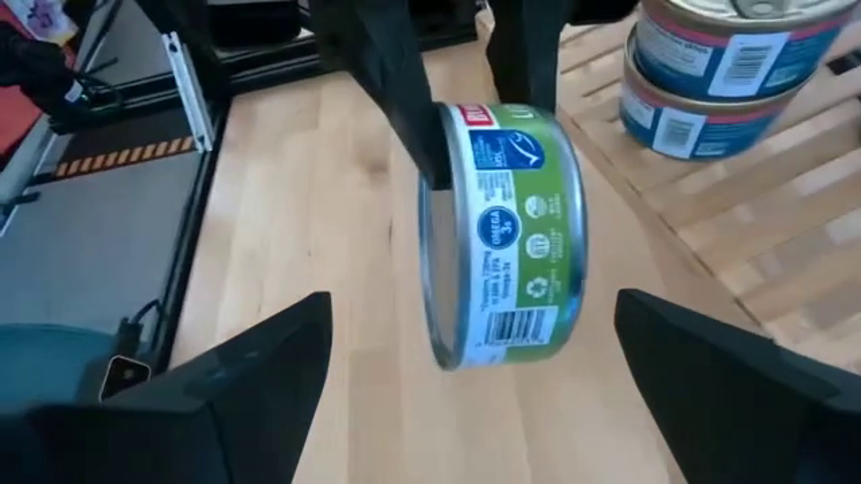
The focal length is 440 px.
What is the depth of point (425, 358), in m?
0.388
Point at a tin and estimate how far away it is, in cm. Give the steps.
Position in the image: (692, 129)
Endpoints: (621, 87), (766, 129)
Size in pixels = sqrt((766 - 621)^2 + (129 - 87)^2) = 151 px
Actual size: about 7.3 cm
Distance from the camera = focal length * actual size / size in pixels = 440 * 7.3 / 151 = 21.3 cm
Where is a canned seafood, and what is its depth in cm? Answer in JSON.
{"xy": [501, 223], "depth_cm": 10.9}
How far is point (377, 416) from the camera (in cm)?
37.1
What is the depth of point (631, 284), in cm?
38.5
